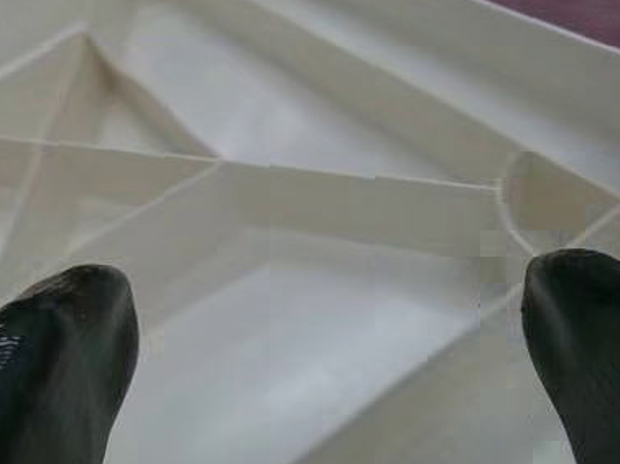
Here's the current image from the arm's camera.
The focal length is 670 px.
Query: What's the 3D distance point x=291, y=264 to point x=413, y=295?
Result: 3.8 cm
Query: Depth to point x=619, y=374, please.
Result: 7.6 cm
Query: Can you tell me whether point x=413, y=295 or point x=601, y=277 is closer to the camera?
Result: point x=601, y=277
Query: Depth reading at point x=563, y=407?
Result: 9.0 cm
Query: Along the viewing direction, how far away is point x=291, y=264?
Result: 19.3 cm
